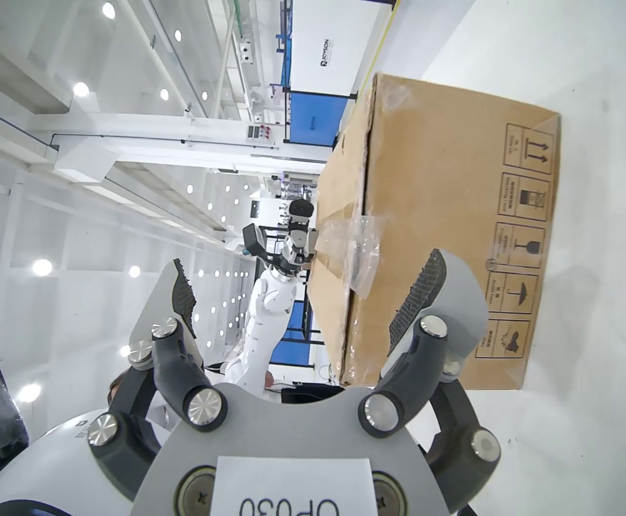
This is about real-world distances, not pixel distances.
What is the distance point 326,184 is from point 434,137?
0.215 m

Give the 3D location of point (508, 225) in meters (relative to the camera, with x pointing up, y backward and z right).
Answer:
(0.021, -0.178, 0.171)

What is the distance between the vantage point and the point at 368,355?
0.186 metres

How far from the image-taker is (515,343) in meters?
0.186

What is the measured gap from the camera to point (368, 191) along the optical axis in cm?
18.1

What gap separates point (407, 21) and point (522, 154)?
264.0cm

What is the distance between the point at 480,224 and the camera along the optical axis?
0.179 m

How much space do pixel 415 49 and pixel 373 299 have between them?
2.334m

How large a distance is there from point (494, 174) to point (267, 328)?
56.6cm

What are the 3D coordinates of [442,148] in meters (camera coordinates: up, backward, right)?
(0.080, -0.174, 0.112)

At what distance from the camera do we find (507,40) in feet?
0.673

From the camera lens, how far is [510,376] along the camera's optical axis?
18.8cm

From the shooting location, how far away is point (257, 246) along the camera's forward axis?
1.589 ft

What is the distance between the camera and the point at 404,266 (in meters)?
0.185

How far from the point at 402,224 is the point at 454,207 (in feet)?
0.144

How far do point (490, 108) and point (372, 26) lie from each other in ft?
11.369

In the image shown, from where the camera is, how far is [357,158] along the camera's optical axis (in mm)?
196

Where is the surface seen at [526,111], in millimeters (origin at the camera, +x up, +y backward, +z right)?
(113, -168, 185)
